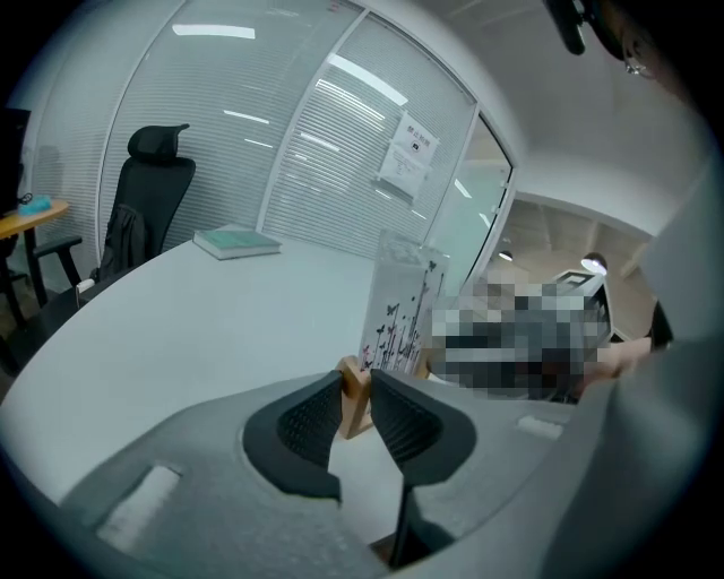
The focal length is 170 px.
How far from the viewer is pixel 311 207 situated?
856mm

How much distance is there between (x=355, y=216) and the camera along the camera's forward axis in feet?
3.190

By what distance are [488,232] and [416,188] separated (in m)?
1.258

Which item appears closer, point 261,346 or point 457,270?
point 261,346

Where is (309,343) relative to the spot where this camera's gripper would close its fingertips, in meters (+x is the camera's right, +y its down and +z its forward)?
(-0.090, 0.034, 0.148)

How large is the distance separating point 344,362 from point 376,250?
1.061 meters

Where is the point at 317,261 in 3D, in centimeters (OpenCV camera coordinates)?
(-17.1, -10.5, 65.5)

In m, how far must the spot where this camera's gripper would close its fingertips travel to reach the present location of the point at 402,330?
0.034

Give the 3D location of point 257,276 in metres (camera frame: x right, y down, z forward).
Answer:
(-0.251, -0.029, 0.377)

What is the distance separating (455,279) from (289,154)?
76.83 inches

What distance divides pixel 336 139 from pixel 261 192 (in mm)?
485

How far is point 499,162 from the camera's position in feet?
4.407

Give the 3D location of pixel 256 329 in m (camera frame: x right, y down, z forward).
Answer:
(-0.161, 0.064, 0.236)

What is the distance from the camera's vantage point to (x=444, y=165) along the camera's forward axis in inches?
40.47

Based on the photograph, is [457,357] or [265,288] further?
[265,288]

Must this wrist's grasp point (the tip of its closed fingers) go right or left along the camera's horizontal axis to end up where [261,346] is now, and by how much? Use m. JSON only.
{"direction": "left", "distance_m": 0.146}

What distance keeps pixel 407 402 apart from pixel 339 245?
3.285ft

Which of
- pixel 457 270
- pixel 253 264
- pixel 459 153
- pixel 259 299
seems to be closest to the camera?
pixel 259 299

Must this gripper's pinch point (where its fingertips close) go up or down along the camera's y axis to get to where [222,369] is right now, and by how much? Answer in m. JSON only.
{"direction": "down", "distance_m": 0.041}

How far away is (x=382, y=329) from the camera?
112 millimetres

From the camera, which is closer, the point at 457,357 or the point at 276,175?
the point at 457,357

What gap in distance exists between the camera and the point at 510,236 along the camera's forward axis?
397.0 centimetres

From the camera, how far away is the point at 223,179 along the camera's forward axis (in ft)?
2.052

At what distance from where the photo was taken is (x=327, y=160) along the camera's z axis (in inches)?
30.52

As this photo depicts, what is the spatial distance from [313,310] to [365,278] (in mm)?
372

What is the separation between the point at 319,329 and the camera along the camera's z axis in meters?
0.299

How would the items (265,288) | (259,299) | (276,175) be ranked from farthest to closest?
(276,175)
(265,288)
(259,299)
